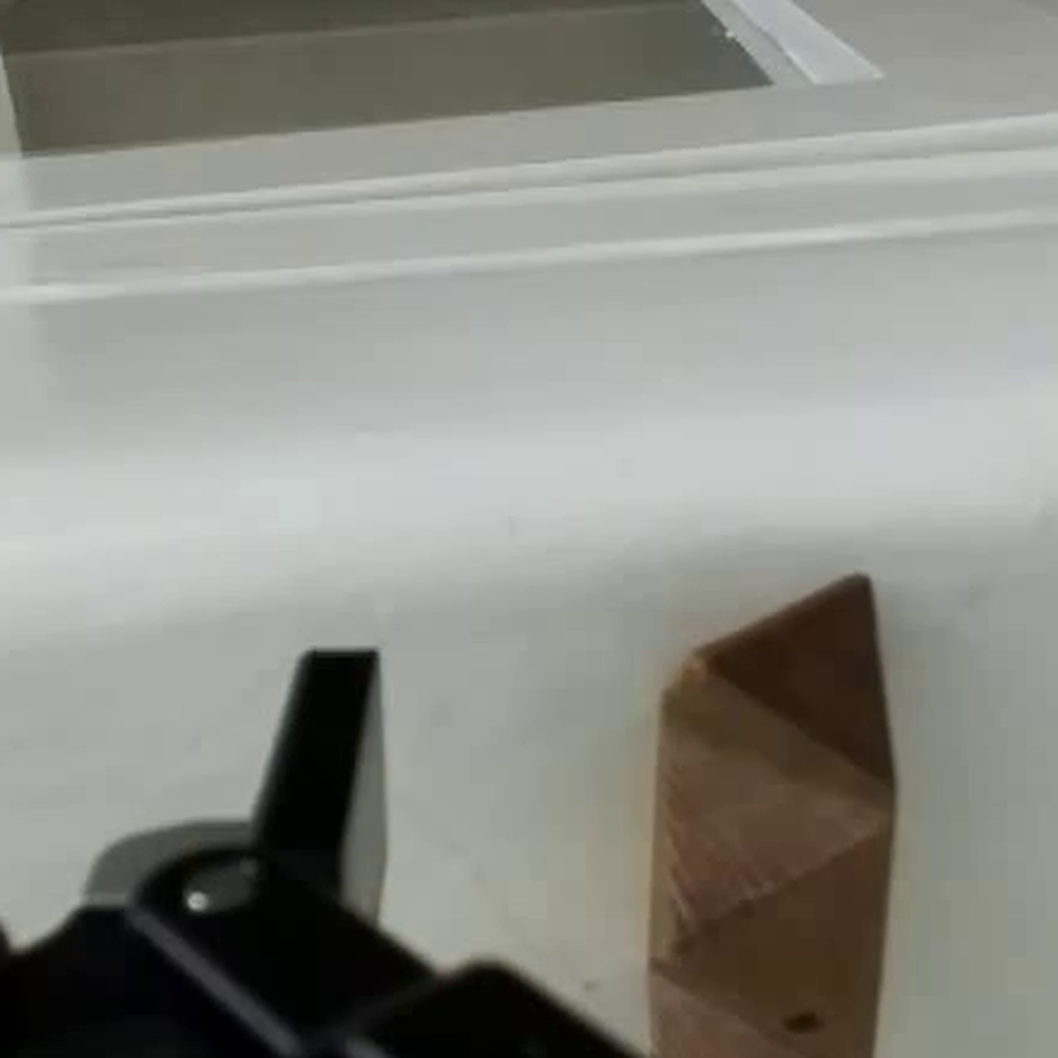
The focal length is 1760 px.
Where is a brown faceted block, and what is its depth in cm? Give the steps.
Pixel: (768, 893)
Edge pixels: (656, 842), (891, 851)
Size in the image = √((891 - 656)² + (851 - 842)²) = 235 px
Physical size ≈ 2.3 cm
Depth = focal length × physical size / size in the image = 1760 × 2.3 / 235 = 17.2 cm
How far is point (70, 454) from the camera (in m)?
0.187
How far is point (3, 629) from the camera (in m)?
0.179
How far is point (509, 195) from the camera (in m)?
0.302
